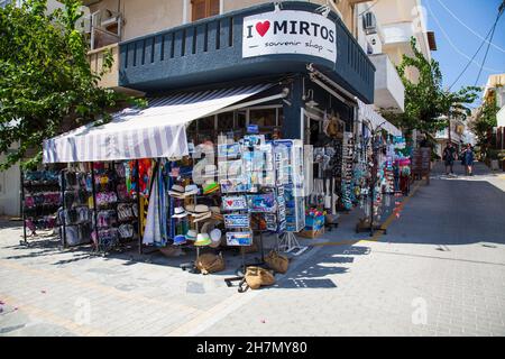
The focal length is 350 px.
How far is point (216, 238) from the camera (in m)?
6.195
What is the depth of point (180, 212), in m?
6.258
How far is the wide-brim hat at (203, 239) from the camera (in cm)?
595.7
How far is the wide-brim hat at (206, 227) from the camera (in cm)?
634.0
